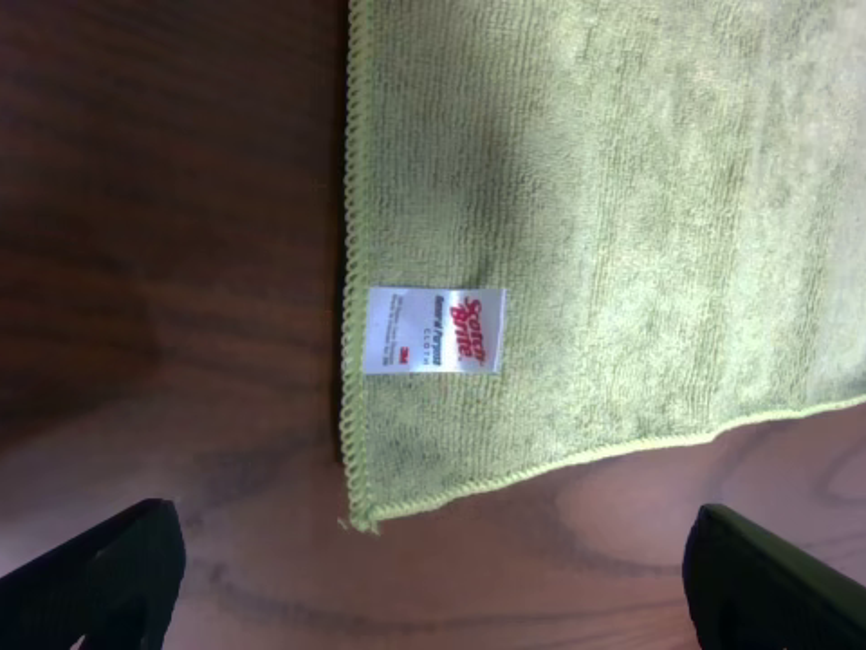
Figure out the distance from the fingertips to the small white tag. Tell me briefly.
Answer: My estimate: 59 millimeters.
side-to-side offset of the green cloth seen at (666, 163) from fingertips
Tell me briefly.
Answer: Something like 73 millimeters right.
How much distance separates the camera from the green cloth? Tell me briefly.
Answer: 179 millimeters from the camera.
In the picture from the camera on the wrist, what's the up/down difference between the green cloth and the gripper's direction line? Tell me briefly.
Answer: That's 38 millimeters up, gripper frame.
